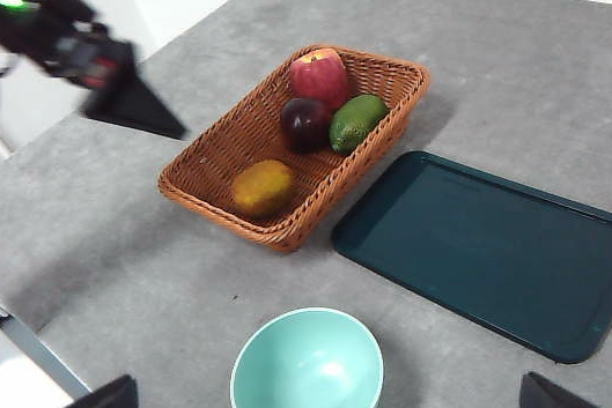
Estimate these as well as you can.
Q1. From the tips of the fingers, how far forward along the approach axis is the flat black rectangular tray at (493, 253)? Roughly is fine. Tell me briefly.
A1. Around 36 cm to go.

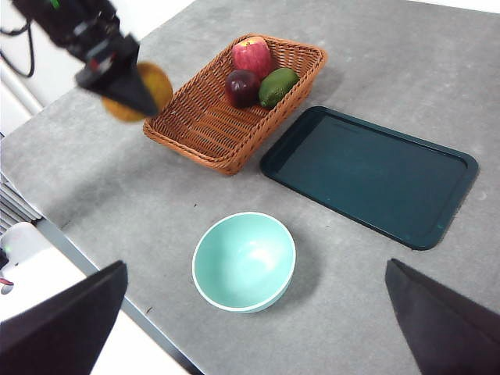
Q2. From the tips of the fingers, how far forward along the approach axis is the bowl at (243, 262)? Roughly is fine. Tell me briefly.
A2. Around 28 cm to go.

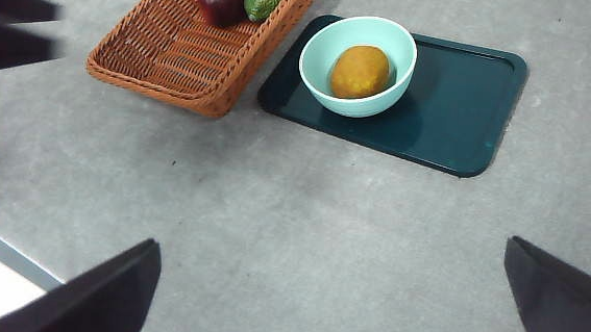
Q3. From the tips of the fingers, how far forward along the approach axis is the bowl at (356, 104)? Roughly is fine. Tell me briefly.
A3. Around 32 cm to go.

